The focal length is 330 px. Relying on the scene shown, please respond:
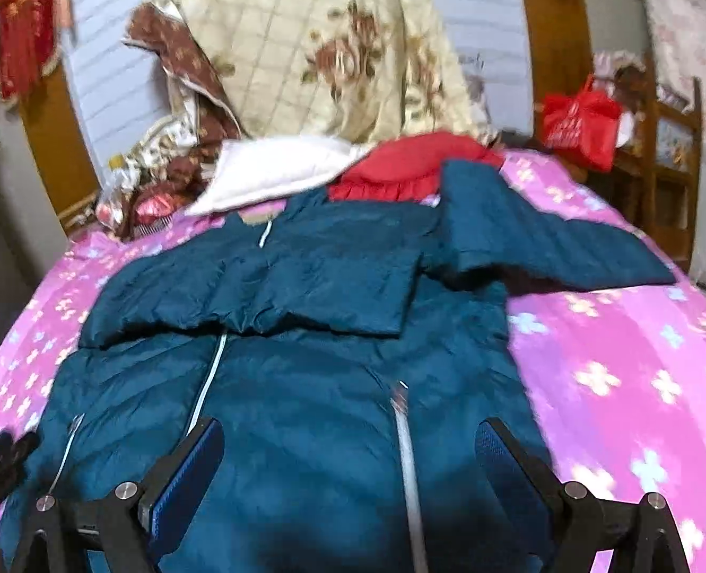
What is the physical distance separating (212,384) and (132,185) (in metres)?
0.91

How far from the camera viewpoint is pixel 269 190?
27.58 inches

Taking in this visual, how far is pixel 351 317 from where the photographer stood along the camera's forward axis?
0.920 feet

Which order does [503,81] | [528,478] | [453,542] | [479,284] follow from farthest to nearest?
1. [503,81]
2. [479,284]
3. [453,542]
4. [528,478]

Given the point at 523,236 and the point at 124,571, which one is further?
the point at 523,236

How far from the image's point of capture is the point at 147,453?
0.679 ft

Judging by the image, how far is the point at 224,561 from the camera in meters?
0.14

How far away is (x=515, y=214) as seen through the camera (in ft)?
1.21

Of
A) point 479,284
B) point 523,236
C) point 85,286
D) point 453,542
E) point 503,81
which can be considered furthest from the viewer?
point 503,81

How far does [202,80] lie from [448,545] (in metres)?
1.13

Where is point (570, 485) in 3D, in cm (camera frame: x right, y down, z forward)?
(5.9, 5.0, 6.0)

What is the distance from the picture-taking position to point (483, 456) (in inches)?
3.77

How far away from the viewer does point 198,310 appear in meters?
0.33

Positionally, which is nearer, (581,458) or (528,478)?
(528,478)

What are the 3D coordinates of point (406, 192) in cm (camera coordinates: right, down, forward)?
(10.2, -18.2, 60.6)

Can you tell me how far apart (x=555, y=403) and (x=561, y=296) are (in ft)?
0.52

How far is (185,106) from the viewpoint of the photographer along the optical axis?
0.86 metres

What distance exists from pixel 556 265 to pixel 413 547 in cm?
34.4

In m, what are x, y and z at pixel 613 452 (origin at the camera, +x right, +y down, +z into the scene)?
(0.219, 0.126, 0.178)

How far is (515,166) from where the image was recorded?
2.163 ft

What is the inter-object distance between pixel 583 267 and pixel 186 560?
1.666ft

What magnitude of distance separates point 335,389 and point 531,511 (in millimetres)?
193

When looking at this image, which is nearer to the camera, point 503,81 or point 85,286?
point 85,286
